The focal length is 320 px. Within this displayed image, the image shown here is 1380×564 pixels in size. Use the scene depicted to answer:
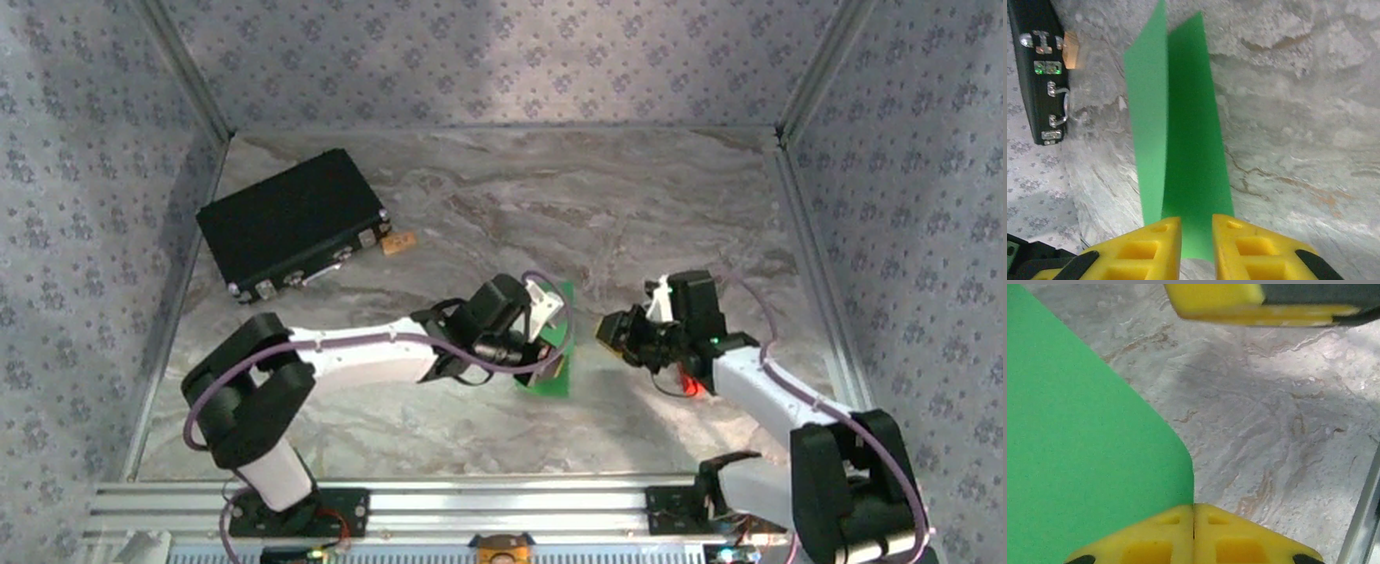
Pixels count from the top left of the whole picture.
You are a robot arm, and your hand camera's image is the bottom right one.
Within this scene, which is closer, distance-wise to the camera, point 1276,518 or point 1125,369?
point 1125,369

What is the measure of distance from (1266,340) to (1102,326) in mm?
118

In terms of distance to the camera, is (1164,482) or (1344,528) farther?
(1344,528)

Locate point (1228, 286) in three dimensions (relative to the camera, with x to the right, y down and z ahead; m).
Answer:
(0.010, -0.041, 0.092)

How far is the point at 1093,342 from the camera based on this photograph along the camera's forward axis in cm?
16.5

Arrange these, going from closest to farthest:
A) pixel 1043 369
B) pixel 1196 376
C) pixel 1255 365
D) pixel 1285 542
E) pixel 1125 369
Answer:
pixel 1285 542 < pixel 1043 369 < pixel 1125 369 < pixel 1196 376 < pixel 1255 365

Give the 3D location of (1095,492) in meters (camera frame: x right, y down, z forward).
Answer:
(-0.046, 0.032, 0.149)

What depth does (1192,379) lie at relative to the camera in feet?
0.628

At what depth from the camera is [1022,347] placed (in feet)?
0.480

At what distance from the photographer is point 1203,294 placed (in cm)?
10.0

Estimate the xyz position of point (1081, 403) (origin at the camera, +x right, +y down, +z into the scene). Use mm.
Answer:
(-55, -10, 154)

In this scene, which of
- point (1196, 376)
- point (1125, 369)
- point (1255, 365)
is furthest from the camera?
point (1255, 365)

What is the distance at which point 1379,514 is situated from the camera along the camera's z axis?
25.7 cm

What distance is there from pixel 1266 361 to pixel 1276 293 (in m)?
0.140

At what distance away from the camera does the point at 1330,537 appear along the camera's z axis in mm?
227

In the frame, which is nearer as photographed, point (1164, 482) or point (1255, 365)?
point (1164, 482)

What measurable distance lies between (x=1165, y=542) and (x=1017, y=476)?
96 mm

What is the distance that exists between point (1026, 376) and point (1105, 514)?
7.4 centimetres

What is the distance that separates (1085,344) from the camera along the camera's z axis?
6.41 inches

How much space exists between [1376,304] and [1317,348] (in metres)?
0.178

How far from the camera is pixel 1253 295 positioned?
88 mm

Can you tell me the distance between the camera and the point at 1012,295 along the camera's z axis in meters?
0.145

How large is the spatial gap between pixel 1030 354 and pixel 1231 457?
125 millimetres
